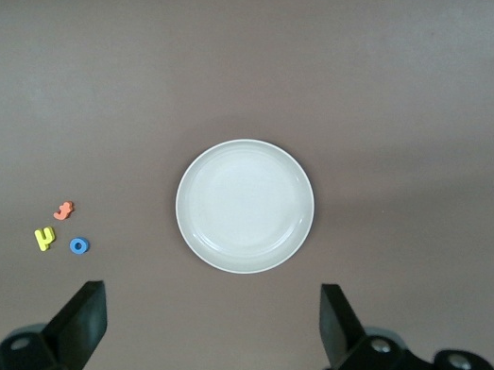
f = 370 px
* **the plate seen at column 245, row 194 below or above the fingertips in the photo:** above
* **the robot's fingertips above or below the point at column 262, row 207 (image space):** below
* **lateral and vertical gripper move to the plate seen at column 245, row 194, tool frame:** right 2.1 centimeters, down 3.6 centimeters
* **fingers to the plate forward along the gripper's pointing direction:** 37.4 centimeters
